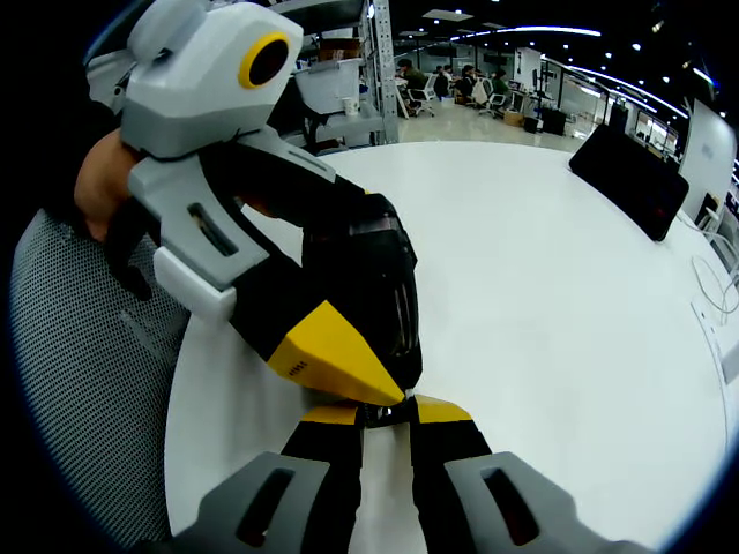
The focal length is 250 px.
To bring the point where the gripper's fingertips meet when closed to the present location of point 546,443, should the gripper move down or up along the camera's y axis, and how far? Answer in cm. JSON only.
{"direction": "down", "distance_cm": 2.8}

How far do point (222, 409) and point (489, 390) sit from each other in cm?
16.8

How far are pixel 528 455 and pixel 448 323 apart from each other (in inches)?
3.89

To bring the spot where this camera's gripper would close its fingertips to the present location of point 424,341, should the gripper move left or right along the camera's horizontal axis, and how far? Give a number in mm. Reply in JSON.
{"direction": "right", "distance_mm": 24}

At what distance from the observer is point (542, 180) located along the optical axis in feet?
0.925

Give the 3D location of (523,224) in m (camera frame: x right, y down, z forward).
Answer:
(0.147, -0.061, 0.214)

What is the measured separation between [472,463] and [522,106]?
4.916 metres

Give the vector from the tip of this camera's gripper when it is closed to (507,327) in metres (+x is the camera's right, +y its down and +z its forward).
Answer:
(0.081, -0.033, 0.020)

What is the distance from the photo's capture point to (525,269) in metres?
0.176

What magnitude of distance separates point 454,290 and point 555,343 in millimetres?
84

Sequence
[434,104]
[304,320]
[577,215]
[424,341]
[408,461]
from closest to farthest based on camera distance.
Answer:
[304,320] → [408,461] → [424,341] → [577,215] → [434,104]

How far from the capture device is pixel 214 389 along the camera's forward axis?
13.1 cm

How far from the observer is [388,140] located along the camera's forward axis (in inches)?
30.91

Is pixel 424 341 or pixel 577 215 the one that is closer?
pixel 424 341

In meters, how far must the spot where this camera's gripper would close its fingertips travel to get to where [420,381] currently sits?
0.021

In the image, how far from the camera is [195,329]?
166mm

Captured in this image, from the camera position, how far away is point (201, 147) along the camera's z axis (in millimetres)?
73

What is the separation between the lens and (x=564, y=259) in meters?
0.179

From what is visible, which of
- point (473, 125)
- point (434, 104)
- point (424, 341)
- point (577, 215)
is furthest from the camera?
point (434, 104)

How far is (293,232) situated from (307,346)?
19.4 centimetres

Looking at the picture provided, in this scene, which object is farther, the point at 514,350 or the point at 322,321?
the point at 514,350

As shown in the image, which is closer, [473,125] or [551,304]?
[551,304]

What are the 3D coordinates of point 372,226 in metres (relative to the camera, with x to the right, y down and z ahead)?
(-0.003, -0.022, 0.092)

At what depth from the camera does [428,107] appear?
322.7 cm

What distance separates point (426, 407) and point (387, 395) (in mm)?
20

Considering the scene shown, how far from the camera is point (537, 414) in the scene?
0.104 meters

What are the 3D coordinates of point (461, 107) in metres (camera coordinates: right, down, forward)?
(1.549, -3.341, 3.585)
